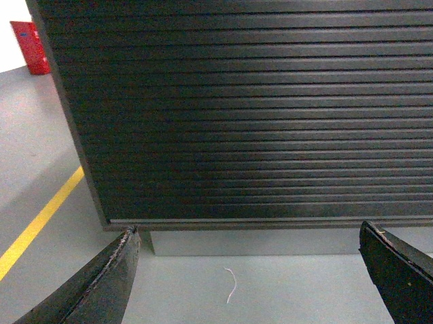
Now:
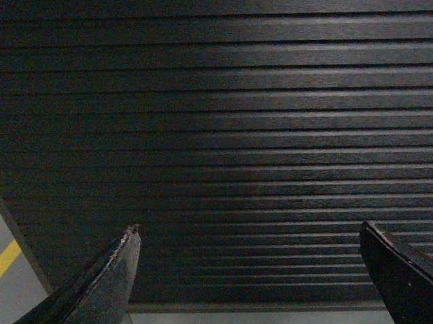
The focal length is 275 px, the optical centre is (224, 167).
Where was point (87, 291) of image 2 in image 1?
on the gripper
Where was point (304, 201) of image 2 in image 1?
[281, 153]
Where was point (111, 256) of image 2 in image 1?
on the gripper
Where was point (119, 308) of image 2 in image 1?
on the gripper
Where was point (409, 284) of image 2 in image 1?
on the gripper
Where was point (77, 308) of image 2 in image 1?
on the gripper
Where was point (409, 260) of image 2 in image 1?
on the gripper
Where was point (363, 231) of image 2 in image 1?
on the gripper
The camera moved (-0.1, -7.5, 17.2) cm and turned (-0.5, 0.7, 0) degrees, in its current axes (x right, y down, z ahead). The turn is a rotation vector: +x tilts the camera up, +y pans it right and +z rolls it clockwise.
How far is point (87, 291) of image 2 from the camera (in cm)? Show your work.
Match in image 1: it moves with the camera, so can't triangulate
Depth by eye ~ 7.0 cm
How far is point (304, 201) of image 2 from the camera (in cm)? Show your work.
Match in image 1: (281, 153)
Lens distortion: small
With the camera's turn undone = (281, 153) rotated by (0.5, -0.7, 0) degrees = (278, 151)
Disparity in y = 151 - 201 = -50 px
Pixels from centre = 151 - 167 = -16 px
Depth = (focal length * move down - pixels from centre * move ahead) / disparity = (275 * (-7.5) - (-16) * 17.2) / (-50) = (-2062.5 - (-275.2)) / (-50) = -1787.3 / (-50) = 35.7 cm
